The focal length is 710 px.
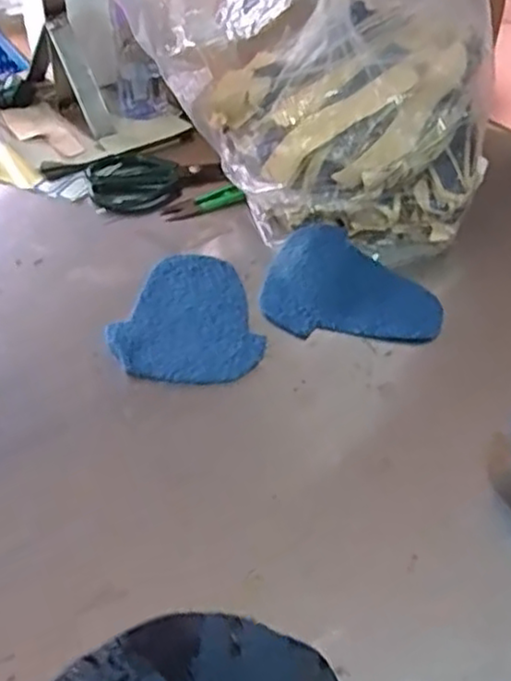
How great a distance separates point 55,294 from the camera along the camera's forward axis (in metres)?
0.647

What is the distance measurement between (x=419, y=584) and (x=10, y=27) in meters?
1.092

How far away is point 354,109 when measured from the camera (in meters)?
0.657

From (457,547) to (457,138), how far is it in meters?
0.391

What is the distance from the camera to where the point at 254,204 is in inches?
28.85

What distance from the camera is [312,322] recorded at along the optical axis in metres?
0.626

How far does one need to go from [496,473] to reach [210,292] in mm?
277

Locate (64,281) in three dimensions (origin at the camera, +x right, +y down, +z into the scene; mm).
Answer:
(-180, -55, 663)

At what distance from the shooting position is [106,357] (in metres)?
0.580

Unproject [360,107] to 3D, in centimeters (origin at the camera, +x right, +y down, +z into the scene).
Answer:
(9.9, -21.9, 65.6)

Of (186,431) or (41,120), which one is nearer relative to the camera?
(186,431)

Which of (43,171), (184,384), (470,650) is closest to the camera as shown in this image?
(470,650)

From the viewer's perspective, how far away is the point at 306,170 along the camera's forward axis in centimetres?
66.9

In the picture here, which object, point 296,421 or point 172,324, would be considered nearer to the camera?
point 296,421

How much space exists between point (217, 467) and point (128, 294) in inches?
8.02

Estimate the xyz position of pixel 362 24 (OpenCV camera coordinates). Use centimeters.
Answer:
(11.2, -32.9, 71.8)

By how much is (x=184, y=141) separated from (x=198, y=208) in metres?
0.166

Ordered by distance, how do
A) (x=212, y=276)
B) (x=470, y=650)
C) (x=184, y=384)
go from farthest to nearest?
(x=212, y=276)
(x=184, y=384)
(x=470, y=650)

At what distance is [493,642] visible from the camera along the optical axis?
0.437 m

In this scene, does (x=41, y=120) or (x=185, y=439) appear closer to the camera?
(x=185, y=439)

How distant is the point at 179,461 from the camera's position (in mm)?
508

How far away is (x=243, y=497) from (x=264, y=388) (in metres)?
0.102

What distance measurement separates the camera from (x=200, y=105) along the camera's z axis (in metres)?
0.667
